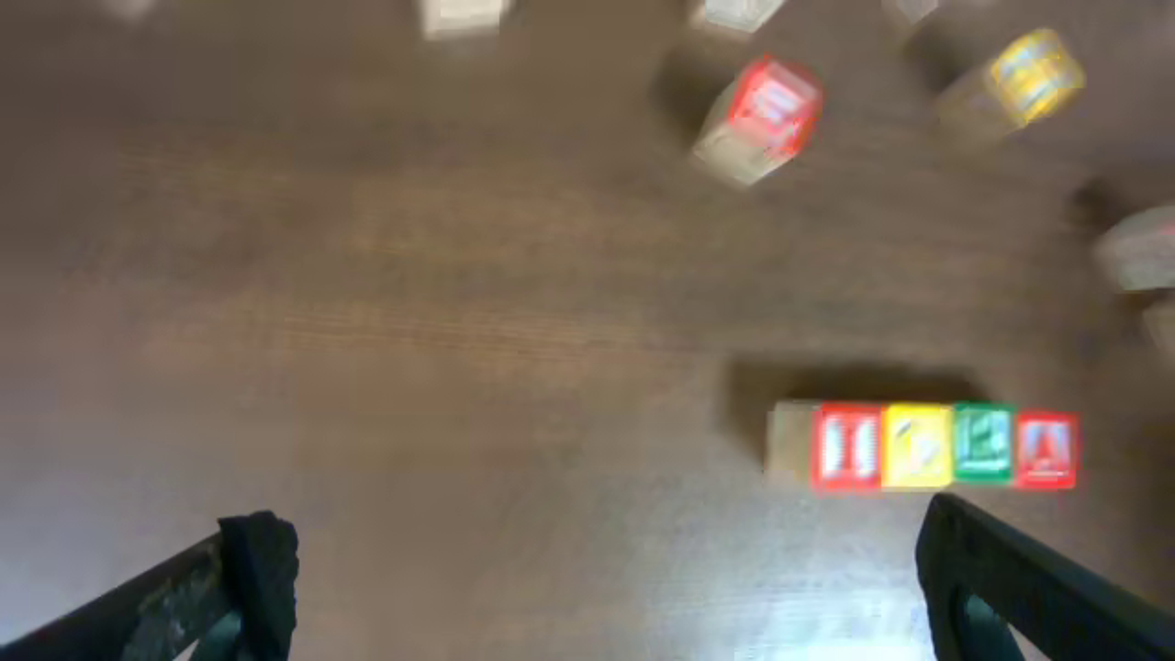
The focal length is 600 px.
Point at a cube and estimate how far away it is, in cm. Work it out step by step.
Position in the image: (1047, 430)
Opposite edges: (1047, 412), (1047, 489)
Apparent size = 489 − 412 = 77 px
Physical size ≈ 3.1 cm
Depth = focal length × physical size ÷ apparent size = 600 × 3.1 ÷ 77 = 24.2 cm
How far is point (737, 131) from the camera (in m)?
0.225
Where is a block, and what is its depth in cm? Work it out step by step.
Position in the image: (984, 443)
Opposite edges: (983, 404), (983, 483)
Apparent size = 483 − 404 = 79 px
Physical size ≈ 3.1 cm
Depth = focal length × physical size ÷ apparent size = 600 × 3.1 ÷ 79 = 23.5 cm
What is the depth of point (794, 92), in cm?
22.8
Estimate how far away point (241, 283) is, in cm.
20.4
